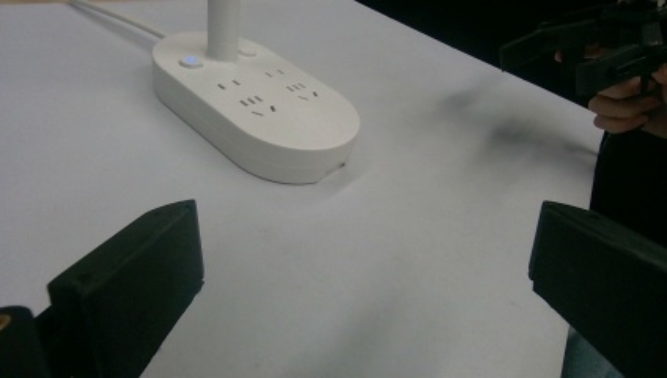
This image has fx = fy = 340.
- camera-to-point at x=331, y=363 distance: 0.151 meters
- the point at x=438, y=54 observed depth: 0.512 meters
- lens-to-point at x=595, y=322 distance: 0.071 meters
- depth of the point at x=383, y=257: 0.202 meters
